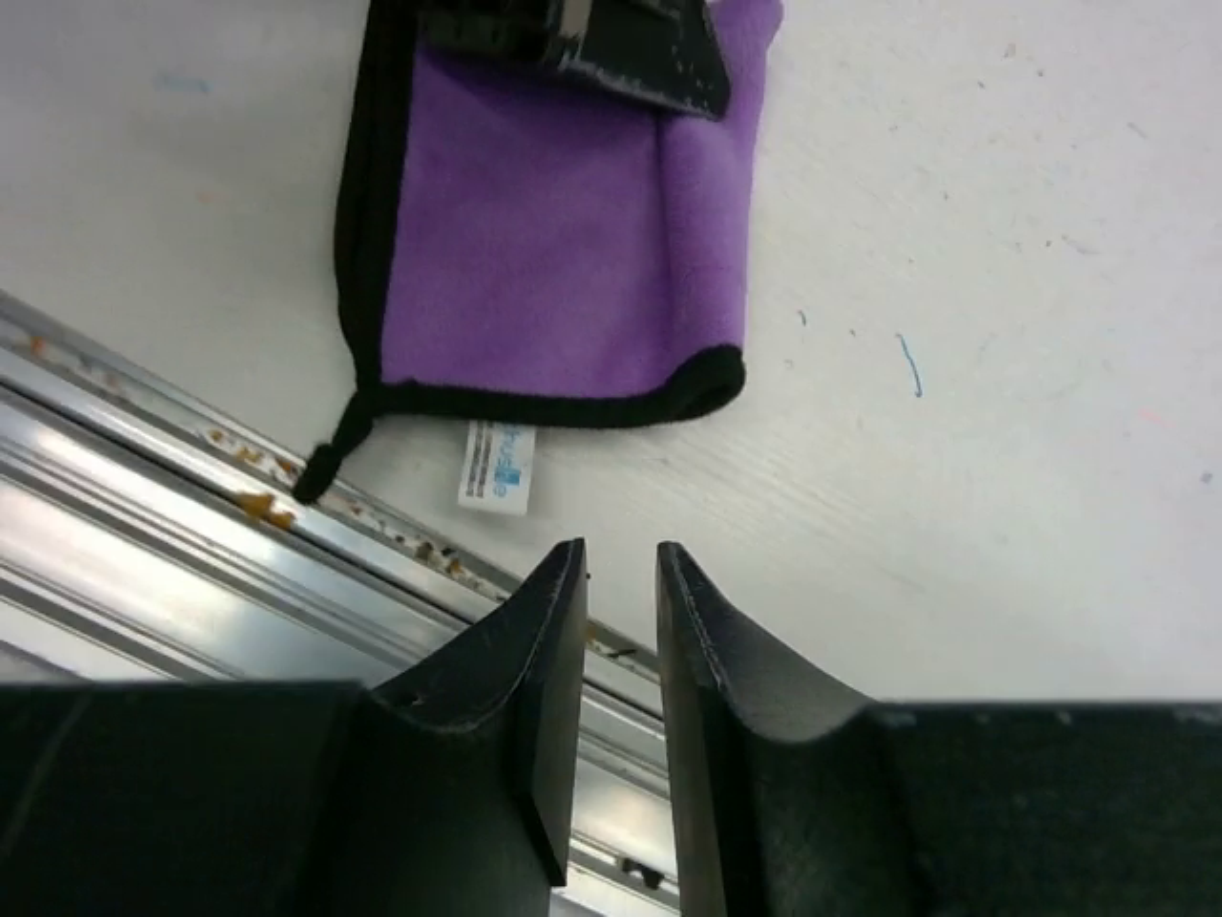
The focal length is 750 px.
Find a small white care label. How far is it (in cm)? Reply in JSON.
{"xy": [493, 465], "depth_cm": 22.6}
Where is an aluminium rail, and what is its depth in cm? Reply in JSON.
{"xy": [172, 554], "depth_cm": 22.2}
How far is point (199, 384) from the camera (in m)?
0.228
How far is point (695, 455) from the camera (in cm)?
25.6
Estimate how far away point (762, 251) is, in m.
0.265
